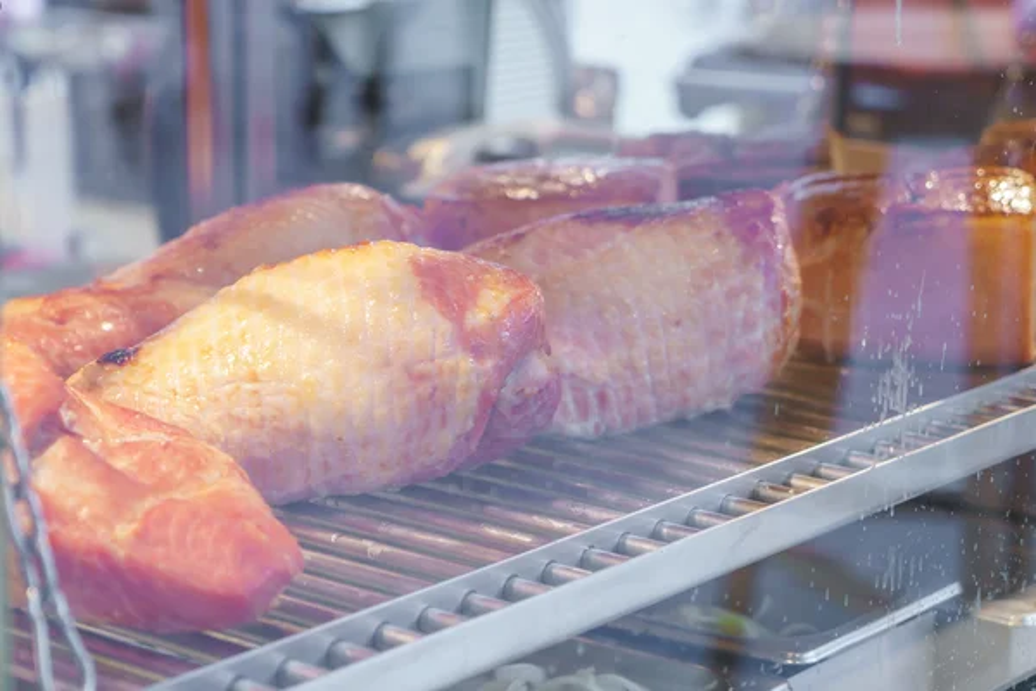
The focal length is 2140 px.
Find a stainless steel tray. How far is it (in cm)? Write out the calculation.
Position in the image: (815, 595)
Endpoints: (605, 633), (957, 553)
Apparent span = sqrt((957 - 605)**2 + (633 - 553)**2) = 361 px
Real span ~ 19.5 cm
Depth = focal length * real span / apparent span = 2140 * 19.5 / 361 = 115.6 cm
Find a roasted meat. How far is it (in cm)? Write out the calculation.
Position in the image: (349, 370)
Endpoints: (73, 384), (546, 356)
Apparent span = sqrt((546 - 73)**2 + (384 - 356)**2) = 474 px
Real span ~ 21.5 cm
Depth = focal length * real span / apparent span = 2140 * 21.5 / 474 = 97.1 cm
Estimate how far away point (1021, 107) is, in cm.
135.4
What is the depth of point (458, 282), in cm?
99.5
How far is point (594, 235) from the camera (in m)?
1.111
